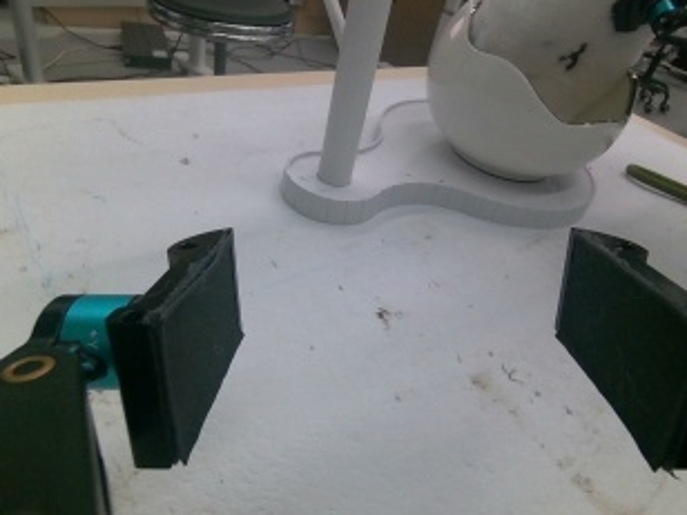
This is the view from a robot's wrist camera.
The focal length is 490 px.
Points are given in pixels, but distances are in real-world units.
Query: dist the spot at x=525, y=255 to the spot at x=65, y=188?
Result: about 25.7 centimeters
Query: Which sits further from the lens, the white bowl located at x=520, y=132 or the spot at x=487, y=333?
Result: the white bowl located at x=520, y=132
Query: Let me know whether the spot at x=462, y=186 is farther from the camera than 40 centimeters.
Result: no
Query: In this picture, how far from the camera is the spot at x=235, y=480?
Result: about 15.3 centimeters
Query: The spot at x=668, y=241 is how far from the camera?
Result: about 33.9 centimeters
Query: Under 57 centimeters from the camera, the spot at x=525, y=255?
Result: yes
